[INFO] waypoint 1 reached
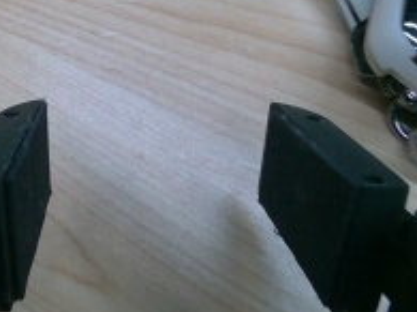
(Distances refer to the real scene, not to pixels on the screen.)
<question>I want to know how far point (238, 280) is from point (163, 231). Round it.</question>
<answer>approx 0.02 m</answer>
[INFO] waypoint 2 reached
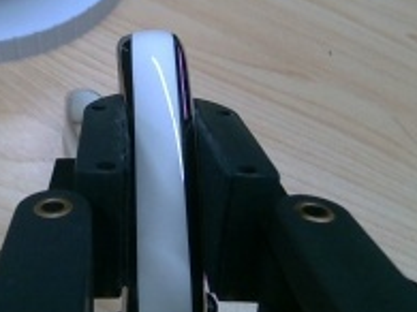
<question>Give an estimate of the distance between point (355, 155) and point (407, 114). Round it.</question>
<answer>roughly 0.04 m</answer>
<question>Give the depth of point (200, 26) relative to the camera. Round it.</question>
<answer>Maybe 0.25 m.</answer>
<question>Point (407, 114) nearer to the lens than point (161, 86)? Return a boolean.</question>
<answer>False</answer>
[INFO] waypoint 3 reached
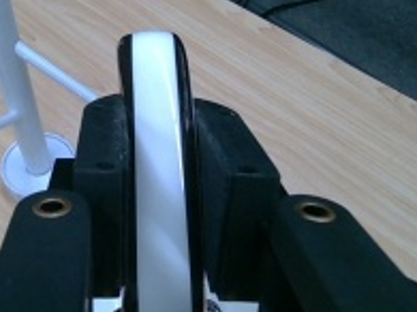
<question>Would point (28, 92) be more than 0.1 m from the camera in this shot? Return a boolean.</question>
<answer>True</answer>
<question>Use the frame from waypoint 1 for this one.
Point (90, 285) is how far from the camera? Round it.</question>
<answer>0.11 m, roughly.</answer>
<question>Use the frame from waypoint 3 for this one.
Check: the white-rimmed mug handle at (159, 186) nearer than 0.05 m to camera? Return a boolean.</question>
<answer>False</answer>
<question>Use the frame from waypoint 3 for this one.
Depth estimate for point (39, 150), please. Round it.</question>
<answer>That's 0.31 m.</answer>
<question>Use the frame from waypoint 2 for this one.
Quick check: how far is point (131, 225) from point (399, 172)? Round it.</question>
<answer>approx 0.17 m</answer>
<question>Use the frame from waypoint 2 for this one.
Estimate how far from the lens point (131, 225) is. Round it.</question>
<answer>It's roughly 0.09 m from the lens.</answer>
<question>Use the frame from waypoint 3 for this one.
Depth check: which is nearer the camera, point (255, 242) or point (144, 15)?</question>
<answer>The closer one is point (255, 242).</answer>
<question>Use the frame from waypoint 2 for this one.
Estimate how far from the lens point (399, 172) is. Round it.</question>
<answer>About 0.23 m.</answer>
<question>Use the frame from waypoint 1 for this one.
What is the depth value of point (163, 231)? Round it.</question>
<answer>0.12 m from the camera.</answer>
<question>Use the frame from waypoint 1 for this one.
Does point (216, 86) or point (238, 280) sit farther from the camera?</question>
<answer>Point (216, 86) is the more distant one.</answer>
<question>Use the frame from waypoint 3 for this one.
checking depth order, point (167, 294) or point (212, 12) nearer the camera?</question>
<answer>That would be point (167, 294).</answer>
